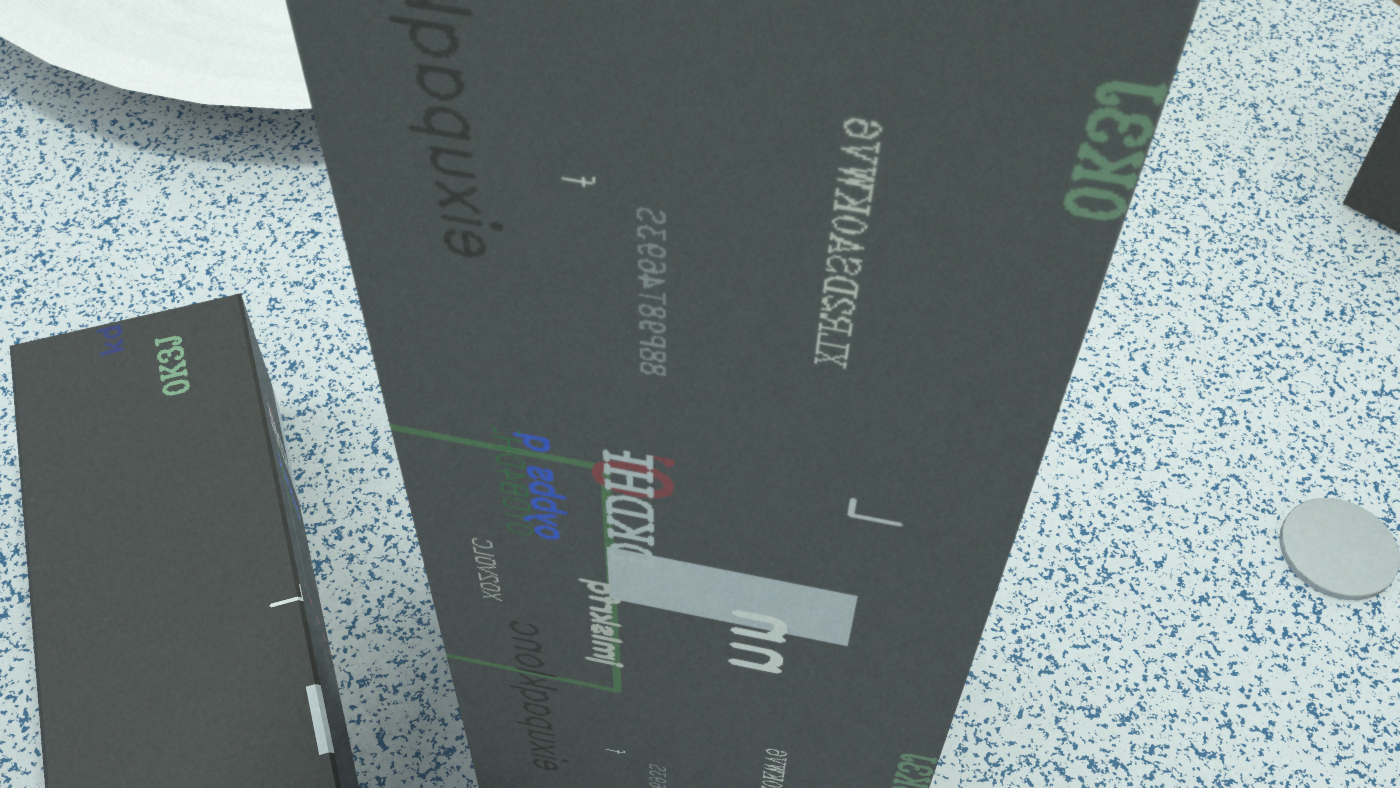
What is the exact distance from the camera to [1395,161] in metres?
0.368

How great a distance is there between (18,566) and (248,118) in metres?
0.138

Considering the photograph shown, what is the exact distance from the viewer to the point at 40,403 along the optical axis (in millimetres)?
292

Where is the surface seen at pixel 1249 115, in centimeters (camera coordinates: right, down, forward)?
(14.7, -7.4, 40.6)

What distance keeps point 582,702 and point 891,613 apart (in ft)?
0.193

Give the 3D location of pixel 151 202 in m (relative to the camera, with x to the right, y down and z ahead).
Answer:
(-0.137, -0.048, 0.380)

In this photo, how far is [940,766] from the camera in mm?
293

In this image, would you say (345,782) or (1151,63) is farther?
(345,782)

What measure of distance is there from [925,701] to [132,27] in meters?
0.303

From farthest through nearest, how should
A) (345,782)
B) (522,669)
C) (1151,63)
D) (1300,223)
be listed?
(1300,223) → (345,782) → (522,669) → (1151,63)

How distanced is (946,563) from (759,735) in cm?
5.8

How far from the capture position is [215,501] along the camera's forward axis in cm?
27.9

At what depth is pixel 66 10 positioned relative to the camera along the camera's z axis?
1.315 feet

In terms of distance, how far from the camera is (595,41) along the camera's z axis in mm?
123

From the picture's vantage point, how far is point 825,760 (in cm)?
22.0

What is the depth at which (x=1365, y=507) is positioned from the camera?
0.331m

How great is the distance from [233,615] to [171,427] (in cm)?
4.5

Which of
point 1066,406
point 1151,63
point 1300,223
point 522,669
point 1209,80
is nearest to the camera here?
point 1151,63

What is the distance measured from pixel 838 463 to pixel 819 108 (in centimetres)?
4.9

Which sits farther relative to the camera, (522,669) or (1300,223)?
(1300,223)

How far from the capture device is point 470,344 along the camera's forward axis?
6.25 inches

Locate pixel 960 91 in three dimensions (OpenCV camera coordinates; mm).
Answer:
(20, -24, 119)
